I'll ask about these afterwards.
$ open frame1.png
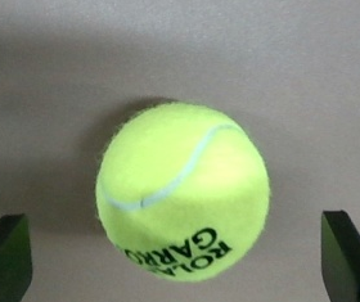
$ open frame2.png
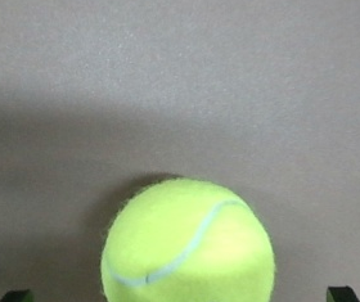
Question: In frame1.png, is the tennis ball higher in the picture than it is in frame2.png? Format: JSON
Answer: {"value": "yes"}

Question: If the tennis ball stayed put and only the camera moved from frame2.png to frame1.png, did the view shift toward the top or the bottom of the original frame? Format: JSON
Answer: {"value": "the bottom"}

